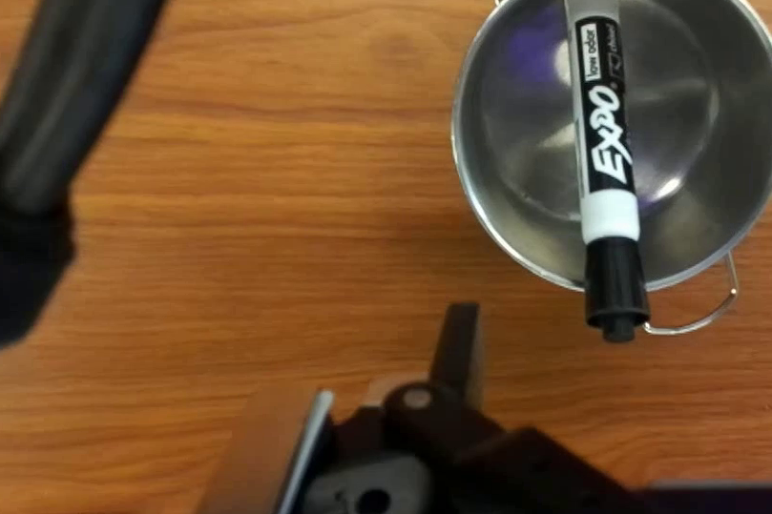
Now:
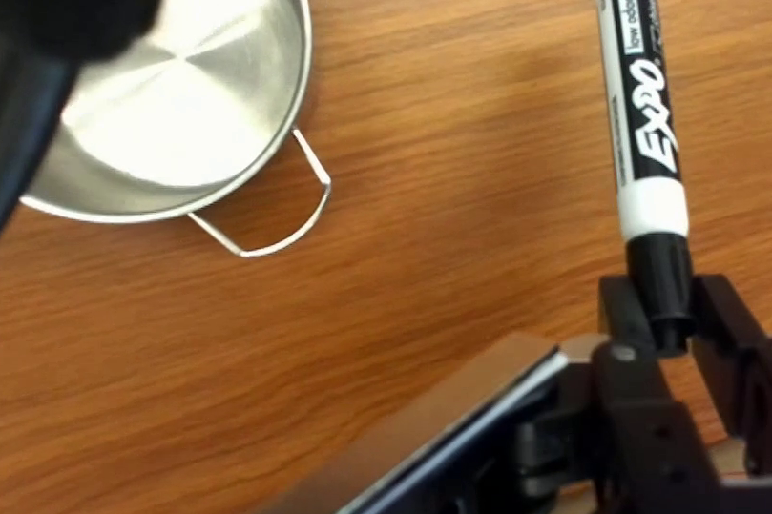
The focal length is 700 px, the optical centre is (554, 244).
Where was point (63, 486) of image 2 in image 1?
hidden
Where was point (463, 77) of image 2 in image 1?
out of view
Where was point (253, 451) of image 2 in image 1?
hidden
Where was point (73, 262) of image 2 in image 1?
[455, 255]
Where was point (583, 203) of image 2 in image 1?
out of view
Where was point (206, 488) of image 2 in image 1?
hidden
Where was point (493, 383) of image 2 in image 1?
moved
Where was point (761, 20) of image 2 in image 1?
out of view
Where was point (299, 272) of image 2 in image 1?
hidden
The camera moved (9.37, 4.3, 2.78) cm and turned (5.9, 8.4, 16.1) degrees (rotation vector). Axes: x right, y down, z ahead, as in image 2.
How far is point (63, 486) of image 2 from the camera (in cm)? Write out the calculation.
In image 1: hidden, so can't triangulate
Depth ≈ 25.3 cm
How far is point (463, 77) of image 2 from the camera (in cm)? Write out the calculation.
In image 1: out of view, so can't triangulate
Depth ≈ 26.6 cm
